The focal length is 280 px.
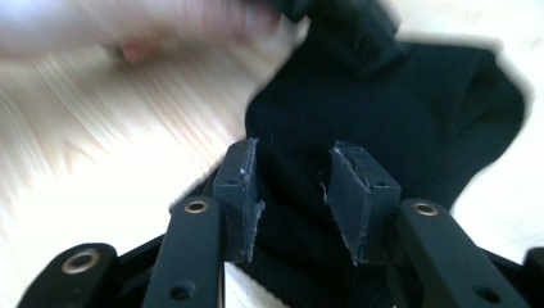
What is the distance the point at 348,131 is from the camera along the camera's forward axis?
123mm

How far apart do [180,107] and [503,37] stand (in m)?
0.19

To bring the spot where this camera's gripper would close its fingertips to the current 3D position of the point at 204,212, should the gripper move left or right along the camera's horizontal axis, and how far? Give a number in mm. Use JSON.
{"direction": "left", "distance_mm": 26}

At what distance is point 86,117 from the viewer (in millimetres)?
157

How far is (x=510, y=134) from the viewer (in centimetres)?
12.2

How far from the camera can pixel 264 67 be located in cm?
16.2

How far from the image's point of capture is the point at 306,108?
0.429 feet

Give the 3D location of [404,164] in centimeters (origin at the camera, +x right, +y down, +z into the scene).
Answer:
(5.4, 0.4, 11.2)

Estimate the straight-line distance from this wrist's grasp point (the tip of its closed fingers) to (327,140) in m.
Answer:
0.02

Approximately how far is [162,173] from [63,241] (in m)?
0.05

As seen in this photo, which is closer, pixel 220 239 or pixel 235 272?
pixel 220 239

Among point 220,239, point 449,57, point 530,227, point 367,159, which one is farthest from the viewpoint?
point 449,57

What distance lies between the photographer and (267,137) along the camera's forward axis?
4.91 inches

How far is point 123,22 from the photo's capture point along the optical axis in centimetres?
12.5

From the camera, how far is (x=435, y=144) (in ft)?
0.37

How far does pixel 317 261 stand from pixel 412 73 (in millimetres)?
99

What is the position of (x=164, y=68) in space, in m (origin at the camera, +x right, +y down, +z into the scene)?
(-0.064, -0.052, 0.168)

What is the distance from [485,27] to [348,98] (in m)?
0.11

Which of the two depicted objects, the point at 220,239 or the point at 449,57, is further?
the point at 449,57

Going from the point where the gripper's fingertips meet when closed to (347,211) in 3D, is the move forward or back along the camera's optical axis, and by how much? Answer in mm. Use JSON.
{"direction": "back", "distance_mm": 25}

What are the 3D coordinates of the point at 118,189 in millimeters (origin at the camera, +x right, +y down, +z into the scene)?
(-75, 17, 136)

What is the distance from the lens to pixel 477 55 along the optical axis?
0.14 meters

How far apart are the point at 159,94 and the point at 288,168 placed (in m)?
0.09

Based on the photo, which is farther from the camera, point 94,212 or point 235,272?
point 94,212

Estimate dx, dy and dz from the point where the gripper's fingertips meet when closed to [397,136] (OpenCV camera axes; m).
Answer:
(0.045, -0.016, 0.007)

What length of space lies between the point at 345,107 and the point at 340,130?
0.01 metres

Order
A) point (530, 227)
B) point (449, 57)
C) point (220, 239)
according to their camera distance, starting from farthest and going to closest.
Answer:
point (449, 57), point (530, 227), point (220, 239)
